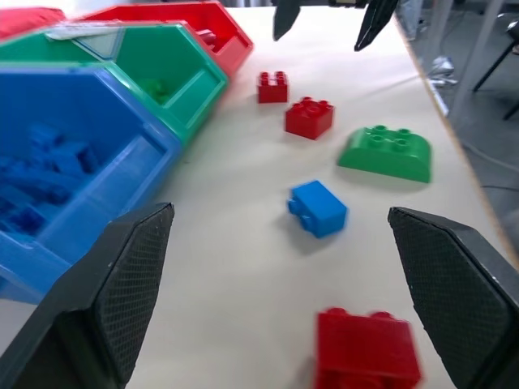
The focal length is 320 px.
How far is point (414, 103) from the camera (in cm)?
30.3
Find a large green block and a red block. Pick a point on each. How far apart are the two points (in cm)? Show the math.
Large green block: at (179, 99), depth ≈ 23.7 cm
Red block: at (309, 117), depth ≈ 25.9 cm
Offset in the image plane ≈ 10.0 cm
Depth offset = 25.9 − 23.7 = 2.2 cm
Distance = √(offset in the image plane² + depth offset²) = √(10.0² + 2.2²) = 10.2 cm
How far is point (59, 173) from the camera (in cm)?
21.2
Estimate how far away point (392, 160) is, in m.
0.215
